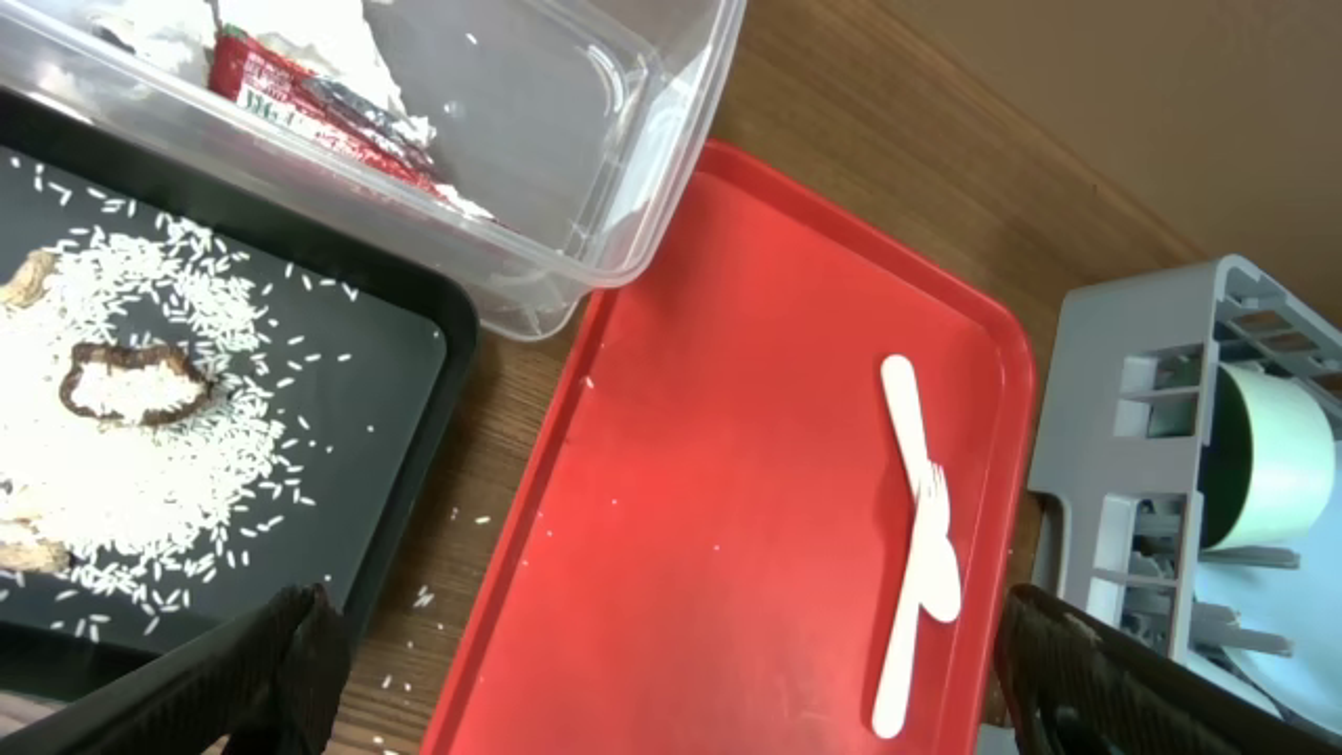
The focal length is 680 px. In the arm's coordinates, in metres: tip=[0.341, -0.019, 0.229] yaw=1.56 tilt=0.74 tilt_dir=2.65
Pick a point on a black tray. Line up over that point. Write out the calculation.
Black tray: pixel (407, 332)
Spot straight below the gripper: (467, 541)
Gap right in the image ~ -0.033 m
Gap up in the image ~ 0.095 m
Image right, in the arm's axes = (cos(yaw), sin(yaw)) = (cos(1.56), sin(1.56)) = (0.011, 1.000)
Image up, in the arm's axes = (-sin(yaw), cos(yaw)) = (-1.000, 0.011)
Move = gap right * image right + gap up * image up = -0.033 * (0.011, 1.000) + 0.095 * (-1.000, 0.011) = (-0.095, -0.032) m
Target = tip + move = (0.341, -0.019) + (-0.095, -0.032) = (0.246, -0.051) m
Length of the move = sqrt((-0.095)**2 + (-0.032)**2) = 0.100 m
Lined up to begin with (within 0.02 m)? 0.100 >= 0.02, so no
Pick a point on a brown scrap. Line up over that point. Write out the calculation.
Brown scrap: pixel (122, 357)
Spot straight below the gripper: (467, 541)
Gap right in the image ~ -0.132 m
Gap up in the image ~ 0.069 m
Image right, in the arm's axes = (cos(yaw), sin(yaw)) = (cos(1.56), sin(1.56)) = (0.011, 1.000)
Image up, in the arm's axes = (-sin(yaw), cos(yaw)) = (-1.000, 0.011)
Move = gap right * image right + gap up * image up = -0.132 * (0.011, 1.000) + 0.069 * (-1.000, 0.011) = (-0.070, -0.131) m
Target = tip + move = (0.341, -0.019) + (-0.070, -0.131) = (0.271, -0.150) m
Length of the move = sqrt((-0.070)**2 + (-0.131)**2) = 0.149 m
Lined up to begin with (within 0.02 m)? 0.149 >= 0.02, so no
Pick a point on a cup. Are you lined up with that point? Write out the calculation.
Cup: pixel (1265, 479)
Spot straight below the gripper: (467, 541)
Gap right in the image ~ 0.394 m
Gap up in the image ~ 0.031 m
Image right, in the arm's axes = (cos(yaw), sin(yaw)) = (cos(1.56), sin(1.56)) = (0.011, 1.000)
Image up, in the arm's axes = (-sin(yaw), cos(yaw)) = (-1.000, 0.011)
Move = gap right * image right + gap up * image up = 0.394 * (0.011, 1.000) + 0.031 * (-1.000, 0.011) = (-0.027, 0.394) m
Target = tip + move = (0.341, -0.019) + (-0.027, 0.394) = (0.314, 0.375) m
Length of the move = sqrt((-0.027)**2 + 0.394**2) = 0.395 m
Lined up (within 0.02 m)? 0.395 >= 0.02, so no
